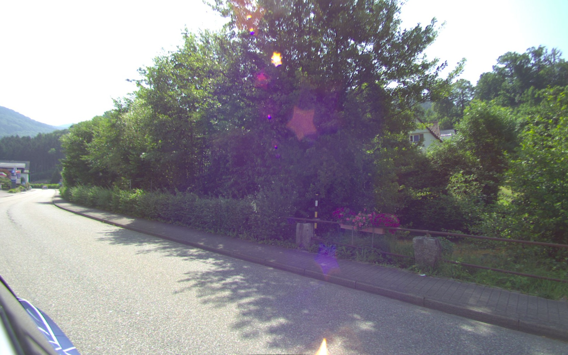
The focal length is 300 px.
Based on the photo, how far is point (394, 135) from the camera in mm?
11623

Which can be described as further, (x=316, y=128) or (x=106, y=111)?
(x=106, y=111)

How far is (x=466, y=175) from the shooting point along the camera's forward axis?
17263 millimetres

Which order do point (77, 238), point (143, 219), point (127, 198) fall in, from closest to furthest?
point (77, 238)
point (143, 219)
point (127, 198)

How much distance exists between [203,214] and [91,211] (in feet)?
39.3

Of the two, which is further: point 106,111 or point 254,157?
point 106,111

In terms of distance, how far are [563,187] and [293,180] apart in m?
6.33

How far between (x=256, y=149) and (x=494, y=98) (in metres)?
15.6

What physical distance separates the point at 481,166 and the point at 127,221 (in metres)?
19.7

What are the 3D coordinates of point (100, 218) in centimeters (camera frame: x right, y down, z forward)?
(-818, 187, 1347)

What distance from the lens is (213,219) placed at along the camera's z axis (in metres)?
8.93

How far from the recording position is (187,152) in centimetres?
1509

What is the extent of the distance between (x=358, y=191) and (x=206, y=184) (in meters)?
7.37

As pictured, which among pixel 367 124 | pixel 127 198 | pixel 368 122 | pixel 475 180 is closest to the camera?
pixel 368 122

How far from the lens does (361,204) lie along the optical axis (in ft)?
30.0

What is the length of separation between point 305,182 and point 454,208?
35.5 ft

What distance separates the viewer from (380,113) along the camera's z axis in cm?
984

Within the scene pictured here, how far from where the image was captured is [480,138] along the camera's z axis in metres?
17.6

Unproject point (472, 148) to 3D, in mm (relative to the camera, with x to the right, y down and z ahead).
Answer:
(11572, -1648, 17671)

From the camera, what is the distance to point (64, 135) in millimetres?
36383

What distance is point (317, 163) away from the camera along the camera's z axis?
9.22 meters

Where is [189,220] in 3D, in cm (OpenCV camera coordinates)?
(-311, 149, 1022)

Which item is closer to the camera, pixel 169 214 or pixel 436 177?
pixel 169 214
